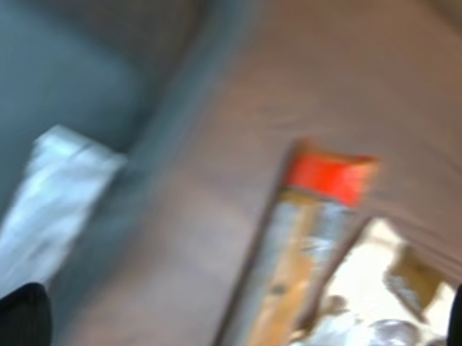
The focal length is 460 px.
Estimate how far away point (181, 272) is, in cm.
48.1
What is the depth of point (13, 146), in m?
0.440
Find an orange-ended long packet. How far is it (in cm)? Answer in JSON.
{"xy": [329, 177], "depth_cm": 48.2}
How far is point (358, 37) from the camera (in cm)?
57.6
